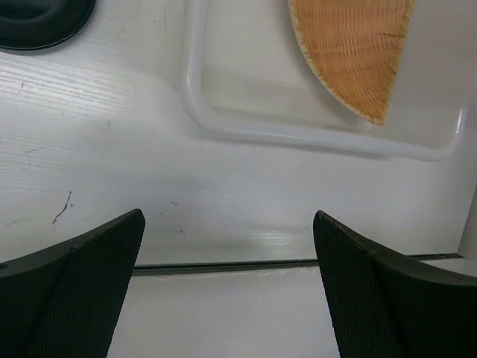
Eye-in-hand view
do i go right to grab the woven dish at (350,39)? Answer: Yep.
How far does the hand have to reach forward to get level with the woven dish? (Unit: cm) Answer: 34.6 centimeters.
